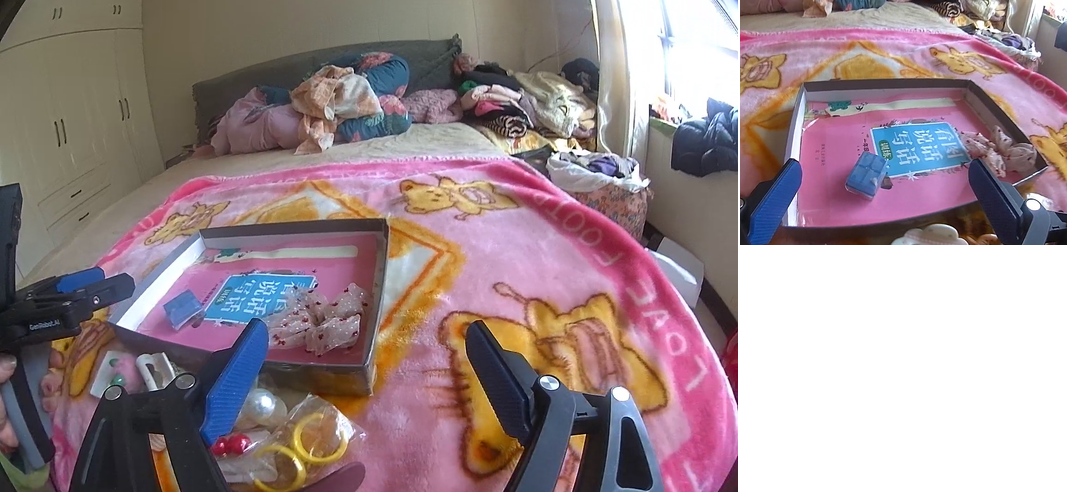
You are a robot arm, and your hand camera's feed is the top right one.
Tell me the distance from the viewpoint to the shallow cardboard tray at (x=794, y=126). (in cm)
It's 22.8 cm away.
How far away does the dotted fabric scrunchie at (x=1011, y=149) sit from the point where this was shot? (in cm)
Somewhere near 22.4 cm.
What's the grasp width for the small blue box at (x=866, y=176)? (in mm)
32 mm, roughly.
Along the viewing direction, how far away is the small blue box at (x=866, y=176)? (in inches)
About 7.5 in.
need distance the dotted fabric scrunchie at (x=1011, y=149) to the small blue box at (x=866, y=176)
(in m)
It's about 0.184 m.
